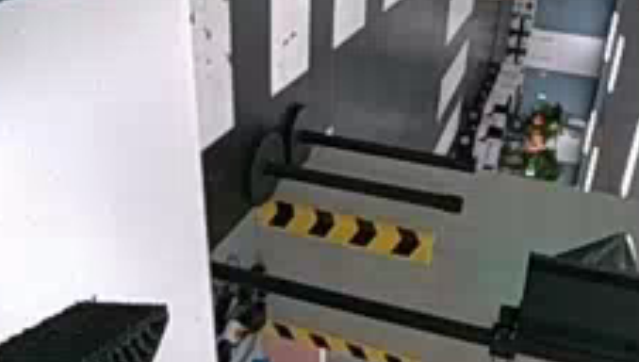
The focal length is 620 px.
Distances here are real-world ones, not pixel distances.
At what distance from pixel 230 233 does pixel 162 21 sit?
2060 mm

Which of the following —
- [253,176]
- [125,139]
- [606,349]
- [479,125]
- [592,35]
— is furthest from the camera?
[592,35]

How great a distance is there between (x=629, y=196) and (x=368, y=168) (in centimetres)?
607.7

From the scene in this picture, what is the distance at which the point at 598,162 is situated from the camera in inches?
427.96

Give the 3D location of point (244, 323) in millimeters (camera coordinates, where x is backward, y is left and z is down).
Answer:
(-2774, 311, 609)

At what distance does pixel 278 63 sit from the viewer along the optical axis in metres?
2.690

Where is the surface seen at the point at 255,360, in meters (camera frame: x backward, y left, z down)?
(-3.051, 0.287, 0.842)

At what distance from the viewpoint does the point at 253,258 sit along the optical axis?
2888mm

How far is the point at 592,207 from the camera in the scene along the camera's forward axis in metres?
2.868

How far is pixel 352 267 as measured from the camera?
2795mm

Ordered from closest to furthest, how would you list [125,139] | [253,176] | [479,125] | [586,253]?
[125,139], [586,253], [253,176], [479,125]

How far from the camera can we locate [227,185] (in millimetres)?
2496

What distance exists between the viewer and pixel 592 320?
165.3 centimetres

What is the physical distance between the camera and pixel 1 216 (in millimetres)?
479

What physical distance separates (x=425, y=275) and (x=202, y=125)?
1.156 metres

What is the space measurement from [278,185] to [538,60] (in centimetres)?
1255.2

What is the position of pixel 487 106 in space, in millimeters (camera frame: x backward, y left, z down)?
(-10406, -2943, -1306)

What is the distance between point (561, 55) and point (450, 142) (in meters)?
6.416

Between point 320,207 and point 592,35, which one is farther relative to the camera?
point 592,35

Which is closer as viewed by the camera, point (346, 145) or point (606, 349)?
point (606, 349)

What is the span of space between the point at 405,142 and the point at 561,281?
13.353 feet

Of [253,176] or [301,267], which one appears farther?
[301,267]

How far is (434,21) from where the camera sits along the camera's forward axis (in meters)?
5.794
